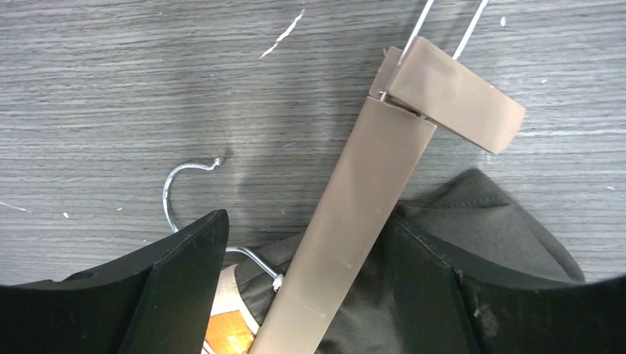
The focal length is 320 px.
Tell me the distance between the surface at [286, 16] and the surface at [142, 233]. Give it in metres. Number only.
0.137
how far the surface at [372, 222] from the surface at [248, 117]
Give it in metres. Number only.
0.072
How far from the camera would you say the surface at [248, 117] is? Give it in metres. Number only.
0.145
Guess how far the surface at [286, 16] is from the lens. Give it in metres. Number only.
0.128
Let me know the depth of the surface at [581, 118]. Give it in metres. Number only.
0.124
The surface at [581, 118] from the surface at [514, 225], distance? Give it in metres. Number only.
0.049
